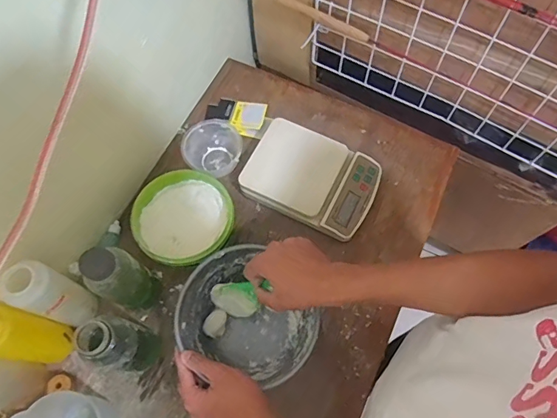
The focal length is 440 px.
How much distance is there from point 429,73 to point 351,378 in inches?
20.93

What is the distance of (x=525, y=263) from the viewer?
413 millimetres

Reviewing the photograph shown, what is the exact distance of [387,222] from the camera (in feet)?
2.530

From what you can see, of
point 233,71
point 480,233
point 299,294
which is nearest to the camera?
point 299,294

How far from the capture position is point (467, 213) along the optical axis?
3.730 feet

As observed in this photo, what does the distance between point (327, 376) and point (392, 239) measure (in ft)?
0.835

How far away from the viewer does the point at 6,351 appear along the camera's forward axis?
598mm

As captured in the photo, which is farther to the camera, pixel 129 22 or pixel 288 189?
pixel 288 189

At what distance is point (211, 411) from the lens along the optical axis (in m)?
0.549

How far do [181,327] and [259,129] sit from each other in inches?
15.42

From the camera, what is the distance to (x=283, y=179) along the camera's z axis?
773 mm

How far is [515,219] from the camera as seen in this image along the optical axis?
1052 millimetres

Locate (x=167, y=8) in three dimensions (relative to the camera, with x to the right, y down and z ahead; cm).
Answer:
(-17.8, -32.4, 73.0)

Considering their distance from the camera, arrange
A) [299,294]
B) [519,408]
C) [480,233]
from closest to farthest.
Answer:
[519,408] → [299,294] → [480,233]

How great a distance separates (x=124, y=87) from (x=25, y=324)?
0.368 meters

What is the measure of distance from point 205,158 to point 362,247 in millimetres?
329

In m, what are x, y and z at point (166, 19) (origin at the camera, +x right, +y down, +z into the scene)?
(-0.182, -0.309, 0.737)

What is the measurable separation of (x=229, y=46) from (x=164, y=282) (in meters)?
0.474

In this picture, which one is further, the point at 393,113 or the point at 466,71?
the point at 393,113

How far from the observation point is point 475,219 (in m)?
1.134

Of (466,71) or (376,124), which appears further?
(376,124)

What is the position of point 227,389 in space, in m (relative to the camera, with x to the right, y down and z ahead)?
(-0.063, 0.225, 0.560)

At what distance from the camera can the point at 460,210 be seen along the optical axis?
1.143 m
